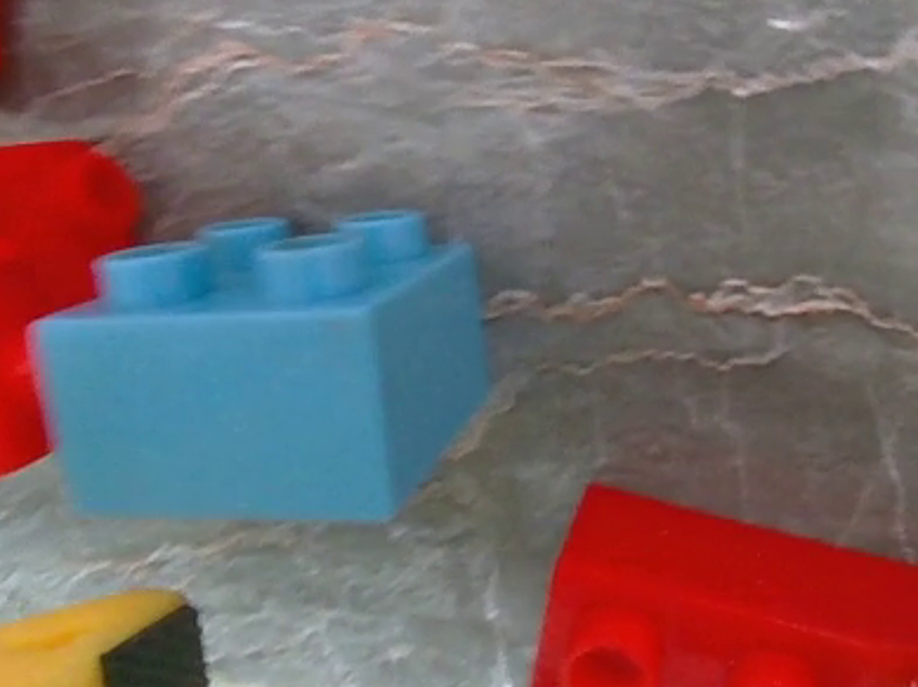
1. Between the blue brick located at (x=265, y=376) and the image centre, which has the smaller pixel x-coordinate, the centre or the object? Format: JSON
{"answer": "the object"}
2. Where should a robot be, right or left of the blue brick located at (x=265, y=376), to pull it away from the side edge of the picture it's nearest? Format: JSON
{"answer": "right"}
